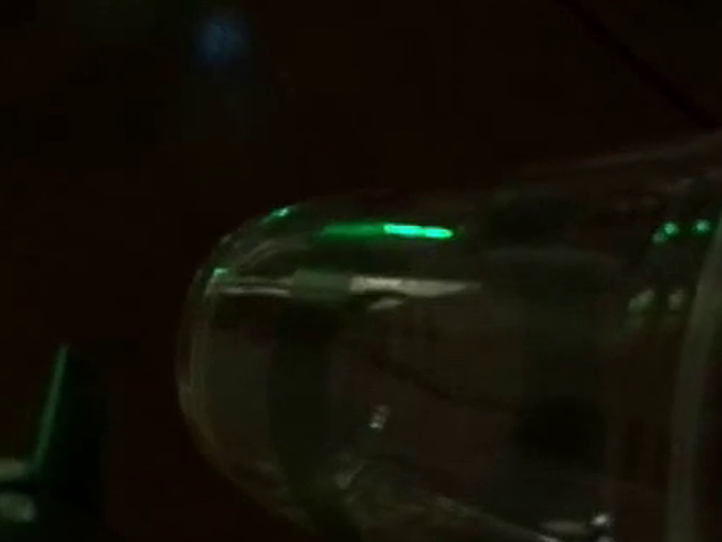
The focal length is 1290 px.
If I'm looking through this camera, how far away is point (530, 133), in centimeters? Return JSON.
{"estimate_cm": 27.0}

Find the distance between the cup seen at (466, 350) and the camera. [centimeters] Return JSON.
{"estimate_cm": 17.2}

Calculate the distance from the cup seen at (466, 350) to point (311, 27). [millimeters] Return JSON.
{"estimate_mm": 163}

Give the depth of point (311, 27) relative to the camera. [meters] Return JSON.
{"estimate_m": 0.317}

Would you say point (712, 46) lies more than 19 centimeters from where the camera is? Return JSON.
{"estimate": true}

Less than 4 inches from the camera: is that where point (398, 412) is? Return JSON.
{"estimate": false}

